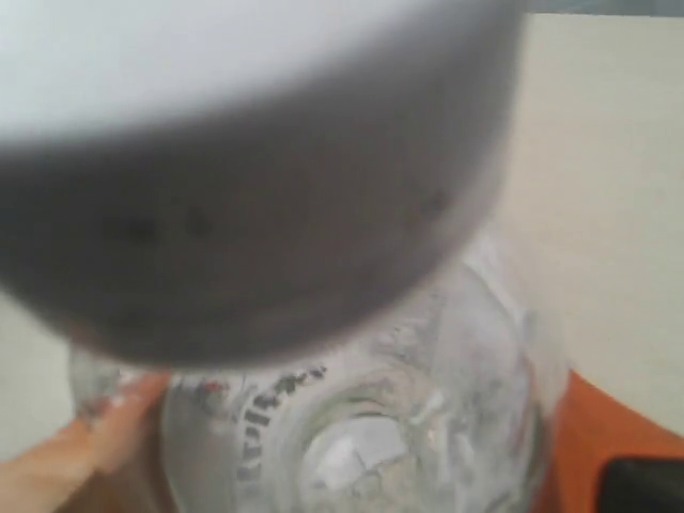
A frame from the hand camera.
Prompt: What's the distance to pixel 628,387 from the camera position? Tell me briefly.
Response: 0.331 m.

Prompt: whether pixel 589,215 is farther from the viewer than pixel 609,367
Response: Yes.

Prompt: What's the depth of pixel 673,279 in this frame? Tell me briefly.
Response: 0.363 m from the camera.

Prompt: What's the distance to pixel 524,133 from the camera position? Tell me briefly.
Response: About 0.487 m from the camera.

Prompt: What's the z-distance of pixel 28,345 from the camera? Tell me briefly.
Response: About 0.514 m from the camera.

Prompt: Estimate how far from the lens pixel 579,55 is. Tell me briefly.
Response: Maybe 0.527 m.

